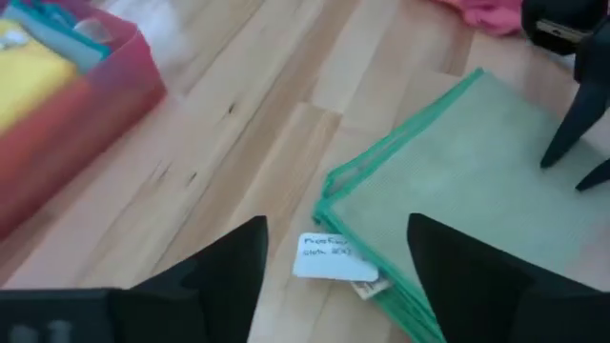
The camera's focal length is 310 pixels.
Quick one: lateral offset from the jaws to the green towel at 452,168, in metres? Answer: 0.100 metres right
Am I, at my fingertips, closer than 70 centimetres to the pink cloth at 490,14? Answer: yes
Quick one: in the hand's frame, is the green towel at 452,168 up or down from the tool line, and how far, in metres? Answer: 0.020 metres down
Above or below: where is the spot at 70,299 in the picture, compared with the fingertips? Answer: below
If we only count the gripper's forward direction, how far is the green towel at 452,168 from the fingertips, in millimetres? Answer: 127 millimetres
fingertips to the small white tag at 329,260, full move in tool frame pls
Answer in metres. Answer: 0.003 metres right, then 0.062 metres down, then 0.068 metres forward
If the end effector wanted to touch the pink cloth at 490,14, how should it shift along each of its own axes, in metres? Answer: 0.172 metres right, then 0.102 metres up, then 0.247 metres forward
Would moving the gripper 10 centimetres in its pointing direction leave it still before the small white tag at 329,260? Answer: no
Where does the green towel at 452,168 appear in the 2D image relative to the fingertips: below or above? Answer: above
